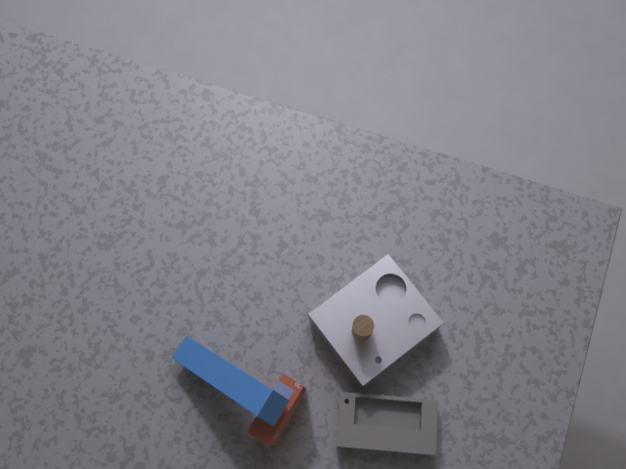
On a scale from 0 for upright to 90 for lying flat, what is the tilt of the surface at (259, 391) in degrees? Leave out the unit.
54

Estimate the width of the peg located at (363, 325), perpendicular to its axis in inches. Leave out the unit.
1.2

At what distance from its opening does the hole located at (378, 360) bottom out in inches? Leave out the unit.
0.4

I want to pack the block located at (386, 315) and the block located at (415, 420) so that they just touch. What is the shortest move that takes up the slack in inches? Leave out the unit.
0.3

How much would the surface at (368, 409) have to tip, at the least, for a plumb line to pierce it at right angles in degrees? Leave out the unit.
0

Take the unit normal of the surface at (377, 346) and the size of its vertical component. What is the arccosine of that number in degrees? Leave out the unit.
0

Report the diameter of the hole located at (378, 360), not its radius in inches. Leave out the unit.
0.4

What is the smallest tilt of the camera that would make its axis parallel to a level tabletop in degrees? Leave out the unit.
74

